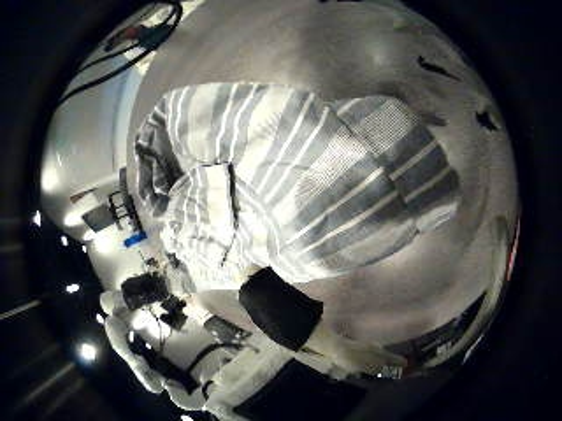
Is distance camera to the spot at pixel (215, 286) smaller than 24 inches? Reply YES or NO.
YES
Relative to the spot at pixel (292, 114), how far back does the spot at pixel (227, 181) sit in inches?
1.9
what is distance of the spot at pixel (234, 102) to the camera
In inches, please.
3.3
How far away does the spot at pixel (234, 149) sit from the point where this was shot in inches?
4.5
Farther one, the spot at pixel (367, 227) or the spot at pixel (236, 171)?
spot at pixel (236, 171)
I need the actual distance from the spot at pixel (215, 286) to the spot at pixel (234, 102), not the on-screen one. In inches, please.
13.8
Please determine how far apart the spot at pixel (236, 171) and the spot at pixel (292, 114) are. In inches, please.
3.1
